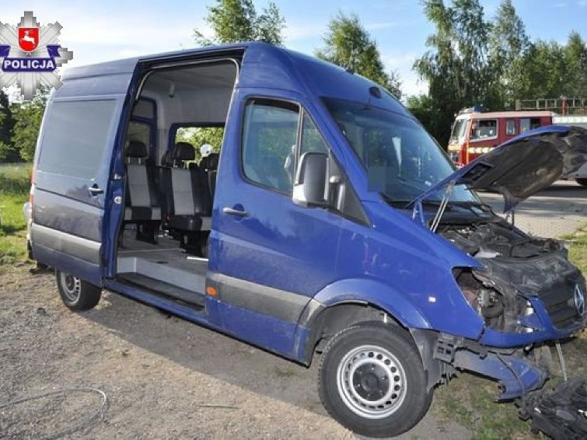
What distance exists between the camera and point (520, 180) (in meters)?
4.18

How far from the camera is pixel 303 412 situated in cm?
411

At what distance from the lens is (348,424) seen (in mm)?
3767

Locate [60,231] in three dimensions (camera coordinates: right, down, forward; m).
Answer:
(-2.56, 0.12, 6.10)

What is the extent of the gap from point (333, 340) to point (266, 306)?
60 cm

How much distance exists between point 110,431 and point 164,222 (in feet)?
13.2

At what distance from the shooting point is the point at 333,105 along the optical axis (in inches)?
162

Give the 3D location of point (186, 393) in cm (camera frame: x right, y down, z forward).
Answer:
(-84, 138, 438)

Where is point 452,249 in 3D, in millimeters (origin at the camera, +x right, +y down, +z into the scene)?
(986, 186, 3402)

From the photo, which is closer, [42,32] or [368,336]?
[368,336]

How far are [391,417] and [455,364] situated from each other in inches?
21.6

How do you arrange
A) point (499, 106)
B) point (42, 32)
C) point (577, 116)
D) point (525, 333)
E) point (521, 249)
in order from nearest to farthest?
point (525, 333)
point (521, 249)
point (42, 32)
point (577, 116)
point (499, 106)

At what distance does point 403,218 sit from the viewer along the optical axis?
3549 millimetres

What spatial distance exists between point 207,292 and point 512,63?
41.9 metres

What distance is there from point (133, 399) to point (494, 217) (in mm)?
3186

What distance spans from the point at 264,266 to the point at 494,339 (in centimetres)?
169

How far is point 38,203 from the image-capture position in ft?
21.2

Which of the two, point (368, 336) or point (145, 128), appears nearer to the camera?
point (368, 336)

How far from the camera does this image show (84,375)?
471 cm

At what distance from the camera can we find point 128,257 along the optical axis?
6043mm

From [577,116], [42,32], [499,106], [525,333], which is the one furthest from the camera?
[499,106]

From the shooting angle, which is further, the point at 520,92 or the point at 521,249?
the point at 520,92

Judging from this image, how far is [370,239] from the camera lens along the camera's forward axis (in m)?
3.61
